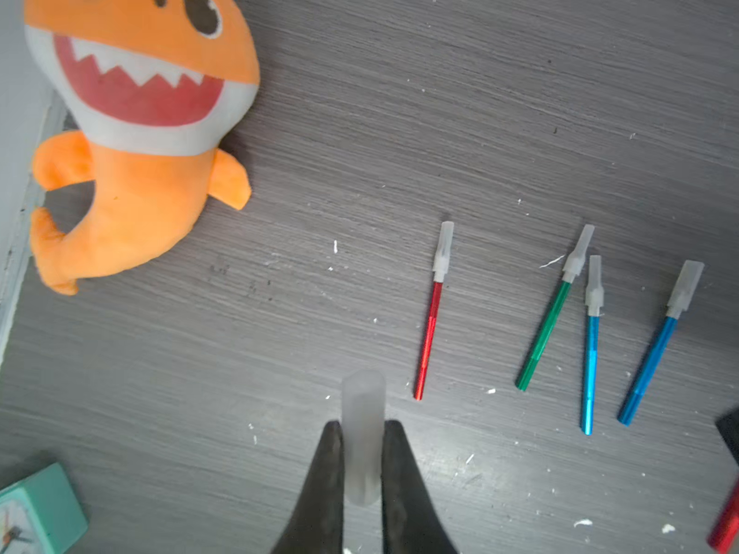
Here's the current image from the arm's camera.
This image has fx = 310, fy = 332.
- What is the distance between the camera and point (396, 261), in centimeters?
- 26.3 cm
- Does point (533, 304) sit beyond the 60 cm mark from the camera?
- no
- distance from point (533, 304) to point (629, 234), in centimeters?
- 10.1 cm
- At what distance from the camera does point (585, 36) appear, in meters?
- 0.268 m
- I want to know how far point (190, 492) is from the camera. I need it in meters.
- 0.259 m
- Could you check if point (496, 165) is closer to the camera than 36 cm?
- yes
